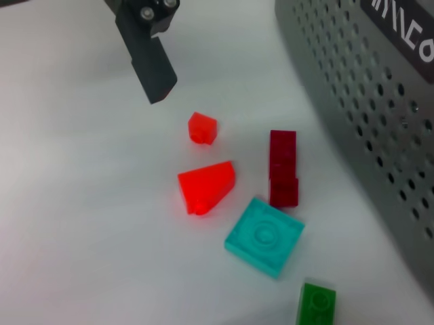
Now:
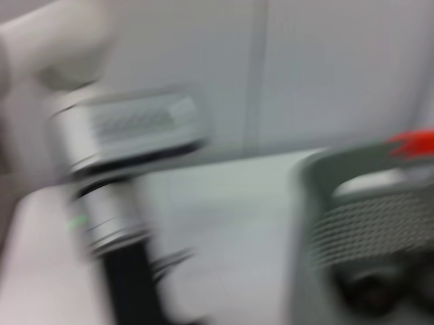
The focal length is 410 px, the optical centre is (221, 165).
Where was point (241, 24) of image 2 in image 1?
out of view
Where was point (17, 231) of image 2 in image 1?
out of view
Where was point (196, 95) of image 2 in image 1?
out of view
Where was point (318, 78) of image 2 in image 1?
out of view
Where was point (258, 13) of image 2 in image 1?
out of view
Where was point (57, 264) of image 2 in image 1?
out of view
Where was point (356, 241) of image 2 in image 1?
out of view
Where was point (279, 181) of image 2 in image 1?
out of view
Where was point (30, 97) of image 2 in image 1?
out of view
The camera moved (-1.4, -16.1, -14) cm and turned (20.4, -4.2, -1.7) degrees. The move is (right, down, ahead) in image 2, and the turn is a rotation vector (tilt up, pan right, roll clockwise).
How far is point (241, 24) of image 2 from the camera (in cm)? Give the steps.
Same point in image 1: out of view, so can't triangulate
Depth ≈ 59.6 cm
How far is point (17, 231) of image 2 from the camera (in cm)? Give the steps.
Same point in image 1: out of view, so can't triangulate
Depth ≈ 59.2 cm
